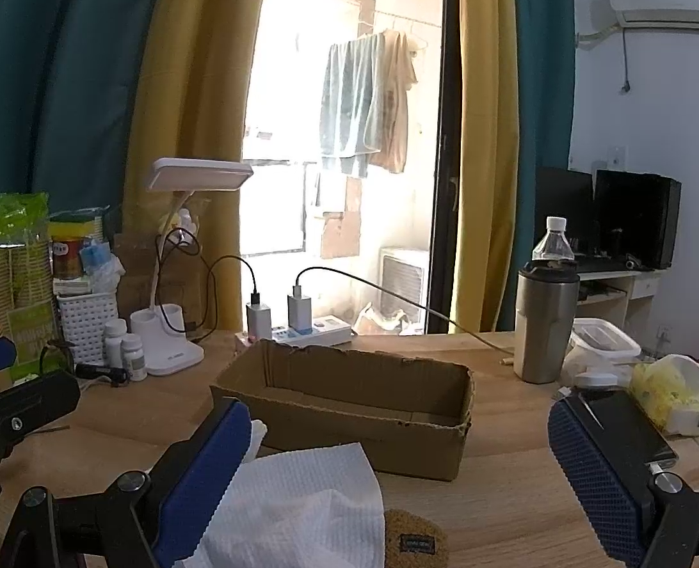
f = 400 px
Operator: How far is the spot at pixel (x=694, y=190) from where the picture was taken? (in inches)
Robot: 55.6 in
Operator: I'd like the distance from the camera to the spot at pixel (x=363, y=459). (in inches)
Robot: 12.2 in
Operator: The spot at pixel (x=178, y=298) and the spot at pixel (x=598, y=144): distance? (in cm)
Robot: 222.3 cm
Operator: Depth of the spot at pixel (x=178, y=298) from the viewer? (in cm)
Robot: 63.7 cm
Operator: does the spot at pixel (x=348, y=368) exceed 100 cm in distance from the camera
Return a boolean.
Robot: false
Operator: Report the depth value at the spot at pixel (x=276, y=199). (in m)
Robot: 2.254 m
